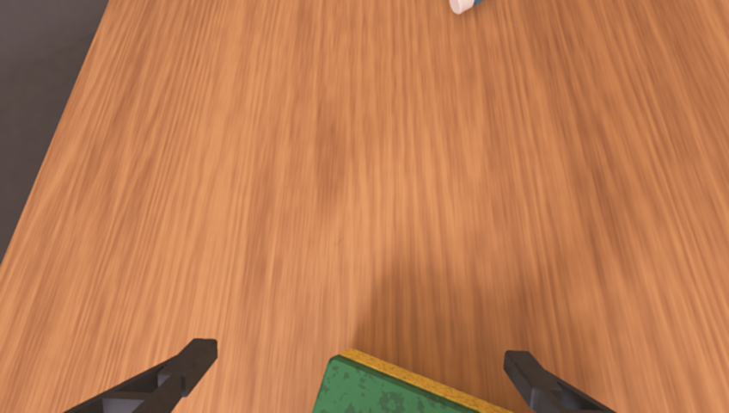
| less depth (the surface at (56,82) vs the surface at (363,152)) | the surface at (363,152) |
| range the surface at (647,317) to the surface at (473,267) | 6.1 cm |
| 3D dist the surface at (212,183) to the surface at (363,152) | 8.7 cm |
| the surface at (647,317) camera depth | 10.8 cm |
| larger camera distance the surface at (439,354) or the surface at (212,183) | the surface at (212,183) |
